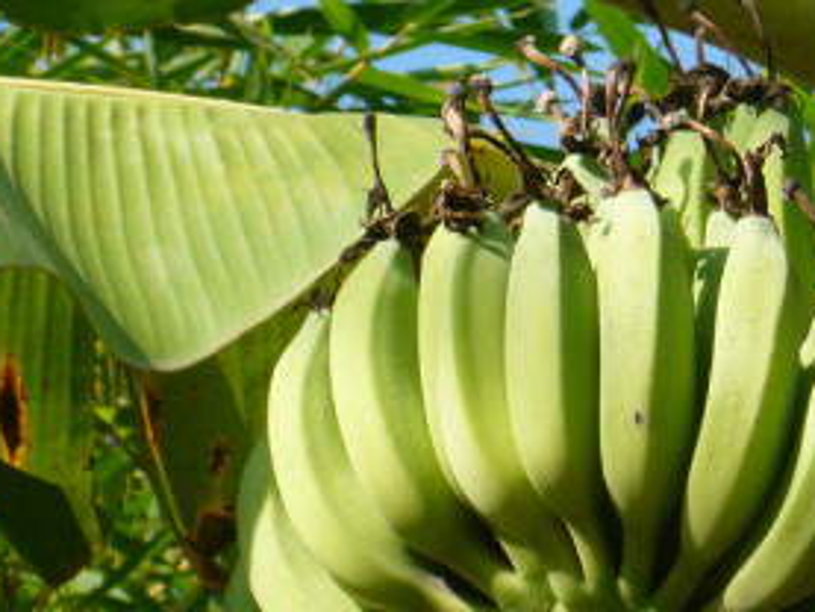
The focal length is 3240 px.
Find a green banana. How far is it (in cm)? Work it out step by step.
Location: (642, 375)
Edge pixels: (639, 189), (642, 598)
Span in pixels = √((642 - 639)² + (598 - 189)²) = 409 px
Actual span ≈ 12.5 cm
Depth = focal length · actual span / span in pixels = 3240 · 12.5 / 409 = 99.0 cm
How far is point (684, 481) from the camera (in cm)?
100.0
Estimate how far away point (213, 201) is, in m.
1.255
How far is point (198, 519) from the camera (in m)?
1.308
